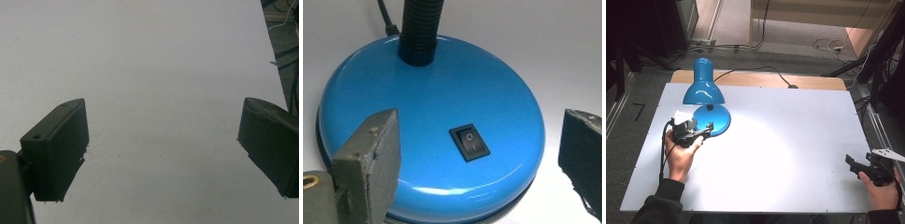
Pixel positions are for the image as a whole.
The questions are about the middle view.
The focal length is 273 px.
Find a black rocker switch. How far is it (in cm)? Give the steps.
Location: (470, 143)
Opposite edges: (461, 126), (478, 157)
Size in pixels = √((478 − 461)² + (157 − 126)²) = 35 px
True size ≈ 1.9 cm
Depth = focal length × true size / size in pixels = 273 × 1.9 / 35 = 14.8 cm
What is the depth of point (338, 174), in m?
0.070
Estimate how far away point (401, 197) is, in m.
0.127
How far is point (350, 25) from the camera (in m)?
0.225
